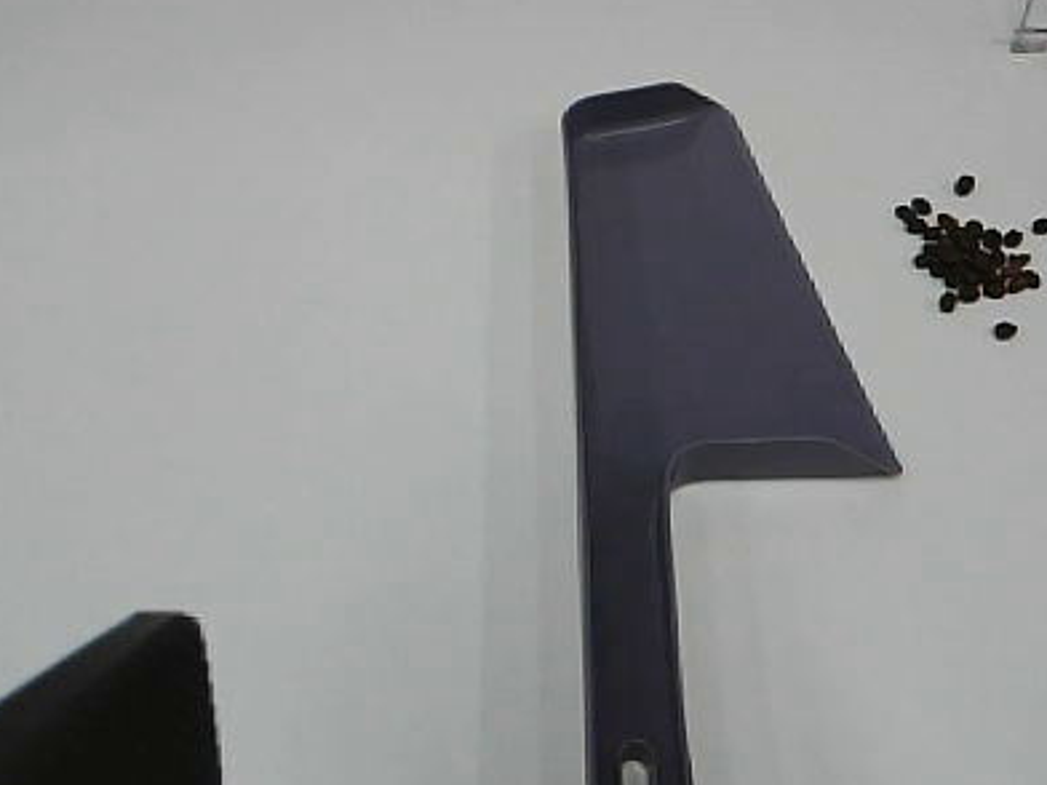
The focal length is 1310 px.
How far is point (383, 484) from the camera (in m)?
0.43
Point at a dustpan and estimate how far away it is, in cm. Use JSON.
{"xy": [685, 361], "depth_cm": 48.8}
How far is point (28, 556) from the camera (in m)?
0.40
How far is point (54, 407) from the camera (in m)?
0.44
